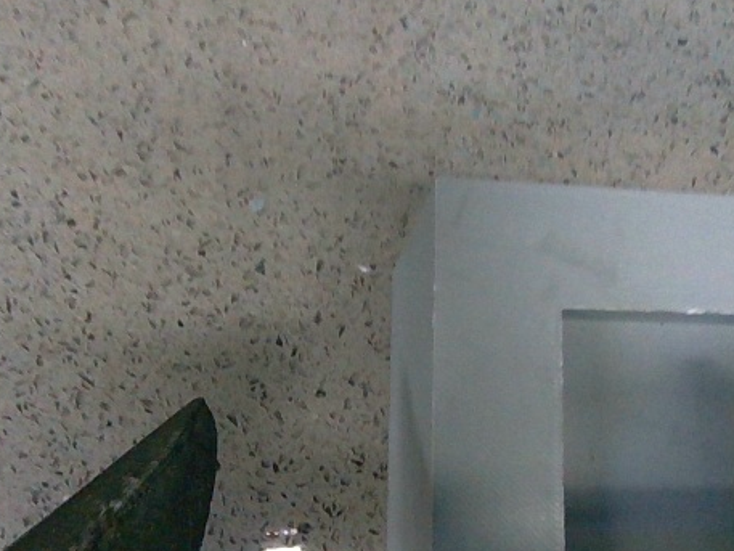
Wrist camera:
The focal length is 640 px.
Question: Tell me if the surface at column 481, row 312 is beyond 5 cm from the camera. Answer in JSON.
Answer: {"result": true}

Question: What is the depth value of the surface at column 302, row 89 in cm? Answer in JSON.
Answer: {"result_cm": 18.4}

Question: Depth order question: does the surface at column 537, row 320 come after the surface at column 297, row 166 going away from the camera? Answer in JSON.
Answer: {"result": false}

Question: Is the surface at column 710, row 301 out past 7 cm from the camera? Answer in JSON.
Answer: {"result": true}

